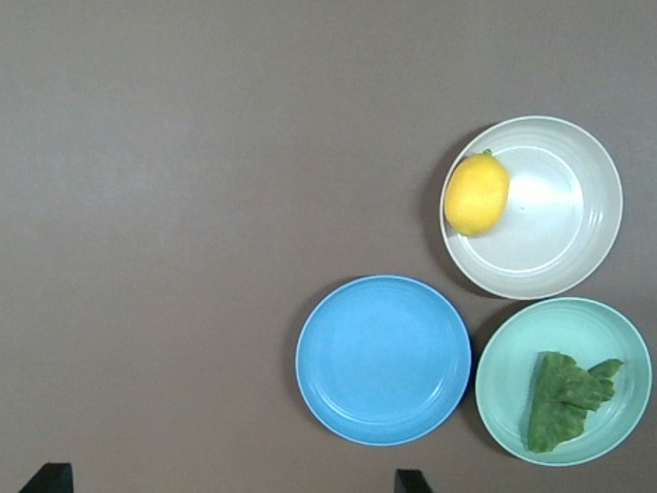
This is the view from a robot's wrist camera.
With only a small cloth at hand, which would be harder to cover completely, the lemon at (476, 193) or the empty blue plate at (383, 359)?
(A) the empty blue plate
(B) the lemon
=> (A)
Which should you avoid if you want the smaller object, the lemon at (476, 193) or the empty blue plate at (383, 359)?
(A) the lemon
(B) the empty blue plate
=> (B)
